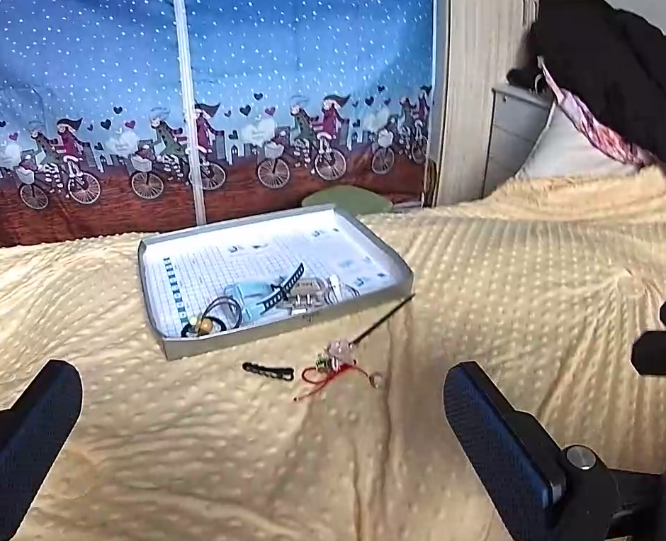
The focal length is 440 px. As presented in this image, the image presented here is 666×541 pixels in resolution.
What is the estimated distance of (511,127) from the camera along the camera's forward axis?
1.375 meters

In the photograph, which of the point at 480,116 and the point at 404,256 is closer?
the point at 404,256

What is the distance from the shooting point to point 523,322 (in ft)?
1.849

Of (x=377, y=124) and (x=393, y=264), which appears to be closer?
(x=393, y=264)

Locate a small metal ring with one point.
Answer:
[334, 368]

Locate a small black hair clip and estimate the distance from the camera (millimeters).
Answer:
(268, 371), 475 millimeters

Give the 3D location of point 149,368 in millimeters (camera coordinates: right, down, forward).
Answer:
(-201, 113, 450)

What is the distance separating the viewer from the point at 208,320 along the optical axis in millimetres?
526

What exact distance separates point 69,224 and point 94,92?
0.420m

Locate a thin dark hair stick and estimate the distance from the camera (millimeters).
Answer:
(388, 315), 578 millimeters

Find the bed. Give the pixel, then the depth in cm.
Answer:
[200,527], 28.6 cm

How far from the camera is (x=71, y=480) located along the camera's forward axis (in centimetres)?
30.5

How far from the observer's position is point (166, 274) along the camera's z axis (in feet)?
2.010

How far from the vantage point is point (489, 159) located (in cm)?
152.9

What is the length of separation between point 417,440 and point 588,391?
224 mm

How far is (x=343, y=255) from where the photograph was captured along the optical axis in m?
0.694

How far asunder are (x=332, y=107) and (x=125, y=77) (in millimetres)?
580

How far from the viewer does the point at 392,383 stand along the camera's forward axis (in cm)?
48.0

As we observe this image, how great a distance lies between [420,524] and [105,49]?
118.1cm

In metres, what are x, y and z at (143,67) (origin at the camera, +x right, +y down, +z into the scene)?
(-0.479, -0.527, 0.966)

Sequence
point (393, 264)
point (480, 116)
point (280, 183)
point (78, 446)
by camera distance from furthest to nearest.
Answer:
point (480, 116), point (280, 183), point (393, 264), point (78, 446)
